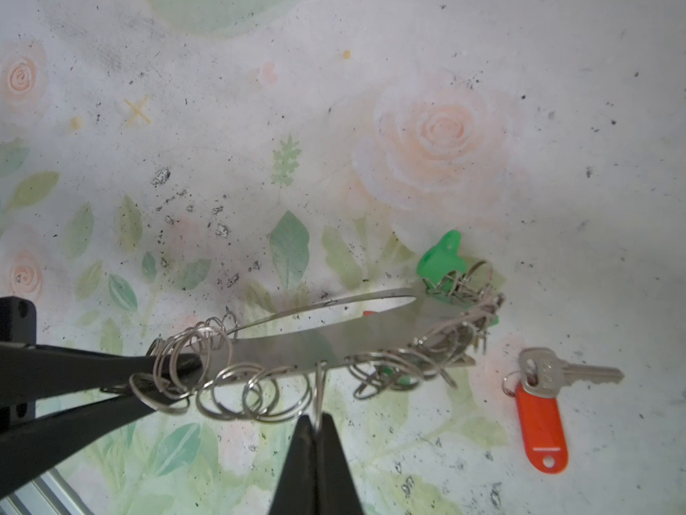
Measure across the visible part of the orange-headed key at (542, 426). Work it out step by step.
Actual span ≈ 2.2 cm
Opposite edges: (522, 431), (561, 423)
Apparent span = √((561 − 522)² + (431 − 423)²) = 40 px
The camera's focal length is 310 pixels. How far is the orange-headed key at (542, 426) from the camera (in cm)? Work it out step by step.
Depth = focal length × actual span ÷ apparent span = 310 × 2.2 ÷ 40 = 17.1 cm
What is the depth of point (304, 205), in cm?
22.7
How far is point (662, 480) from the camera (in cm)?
17.3
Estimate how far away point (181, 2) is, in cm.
25.8
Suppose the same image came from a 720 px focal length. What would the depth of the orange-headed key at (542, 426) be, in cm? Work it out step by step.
Depth = focal length × actual span ÷ apparent span = 720 × 2.2 ÷ 40 = 39.6 cm
